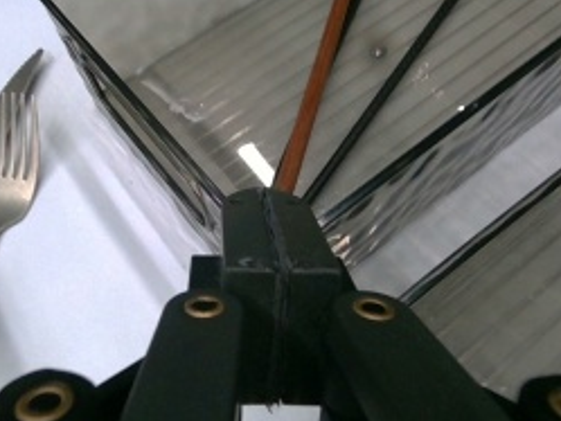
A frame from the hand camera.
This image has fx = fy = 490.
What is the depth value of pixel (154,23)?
9.3 in
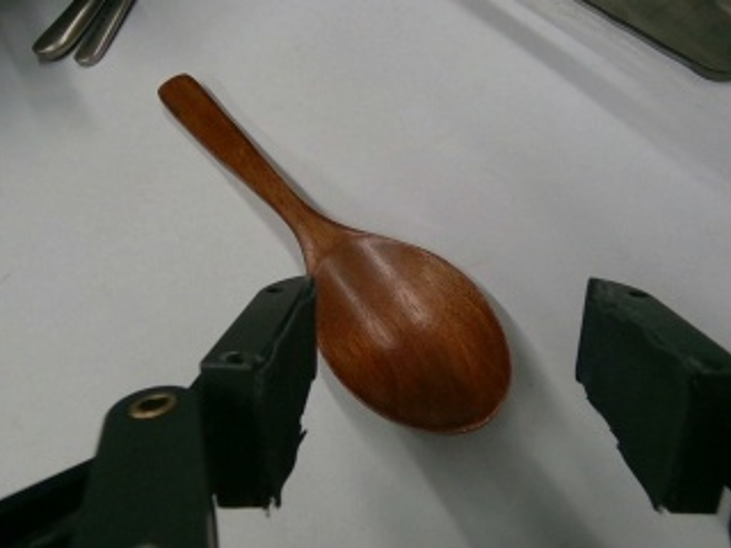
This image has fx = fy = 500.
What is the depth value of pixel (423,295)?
4.2 in
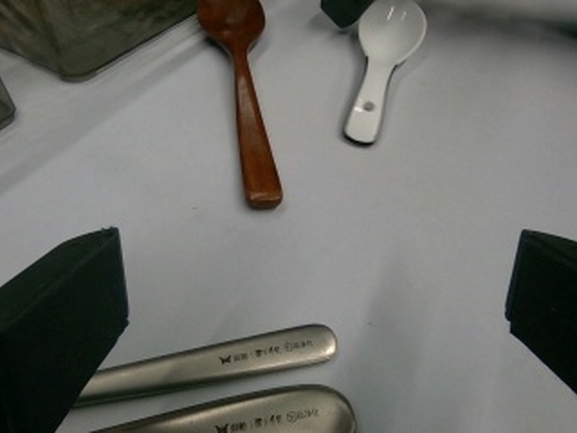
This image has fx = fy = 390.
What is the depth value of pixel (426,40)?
11.0 in
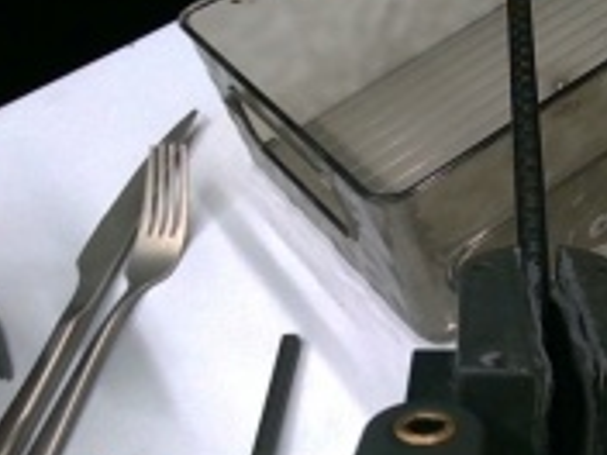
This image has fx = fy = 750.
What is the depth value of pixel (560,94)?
8.5 in
